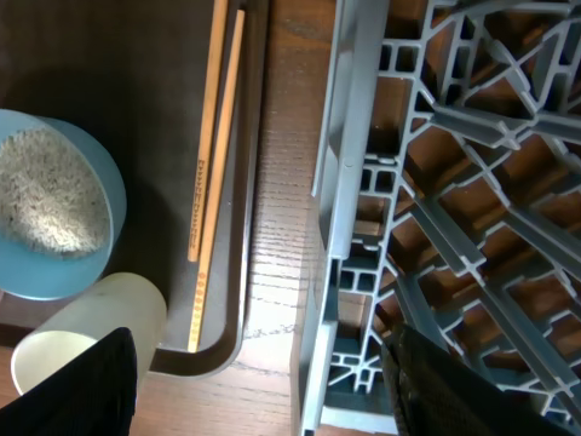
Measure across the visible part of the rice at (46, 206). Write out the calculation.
Real span ≈ 9.0 cm
Opposite edges: (11, 136), (72, 257)
Apparent span = √((72 - 11)² + (257 - 136)²) = 136 px
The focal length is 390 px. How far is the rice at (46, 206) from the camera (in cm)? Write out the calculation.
Depth = focal length × real span / apparent span = 390 × 9.0 / 136 = 25.8 cm
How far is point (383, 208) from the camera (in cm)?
24.5
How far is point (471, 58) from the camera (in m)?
0.20
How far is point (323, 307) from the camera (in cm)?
16.8
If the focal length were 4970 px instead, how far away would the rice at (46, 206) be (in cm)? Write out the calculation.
Depth = focal length × real span / apparent span = 4970 × 9.0 / 136 = 328.9 cm
